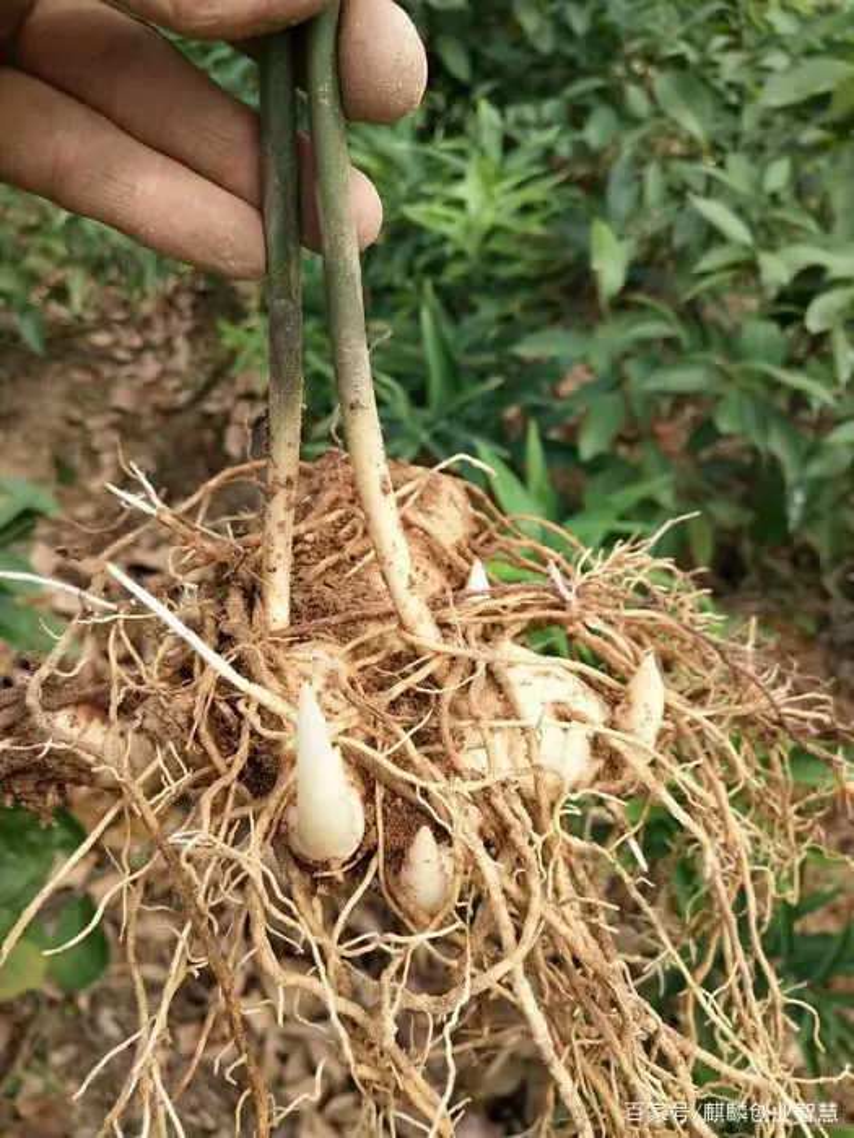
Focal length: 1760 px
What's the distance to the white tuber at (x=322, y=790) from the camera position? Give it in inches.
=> 13.7
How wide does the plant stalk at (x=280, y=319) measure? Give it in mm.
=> 6
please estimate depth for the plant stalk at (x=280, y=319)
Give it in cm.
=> 36.2
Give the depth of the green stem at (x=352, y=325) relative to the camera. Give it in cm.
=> 35.9
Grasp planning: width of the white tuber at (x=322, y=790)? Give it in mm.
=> 12
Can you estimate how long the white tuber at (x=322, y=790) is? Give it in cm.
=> 3.6
